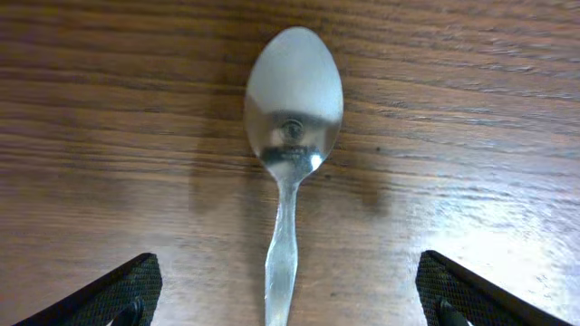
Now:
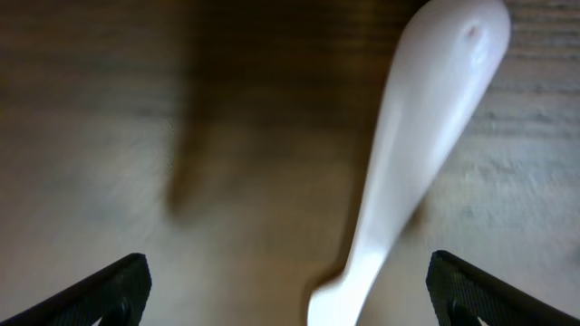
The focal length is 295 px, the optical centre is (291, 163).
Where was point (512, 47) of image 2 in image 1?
out of view
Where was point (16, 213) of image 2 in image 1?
out of view
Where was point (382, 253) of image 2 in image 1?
out of view
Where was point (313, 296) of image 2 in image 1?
out of view
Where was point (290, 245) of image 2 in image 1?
out of view
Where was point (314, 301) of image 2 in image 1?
out of view
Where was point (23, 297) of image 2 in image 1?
out of view
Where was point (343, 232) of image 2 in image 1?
out of view
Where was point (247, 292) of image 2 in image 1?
out of view
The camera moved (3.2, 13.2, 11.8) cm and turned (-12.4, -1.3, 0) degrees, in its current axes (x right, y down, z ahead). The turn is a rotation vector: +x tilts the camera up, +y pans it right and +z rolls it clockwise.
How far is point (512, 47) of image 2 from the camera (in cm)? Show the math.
In image 1: out of view, so can't triangulate
Estimated depth ≈ 6.5 cm
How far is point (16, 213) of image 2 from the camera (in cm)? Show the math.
In image 1: out of view, so can't triangulate
Estimated depth ≈ 10.3 cm
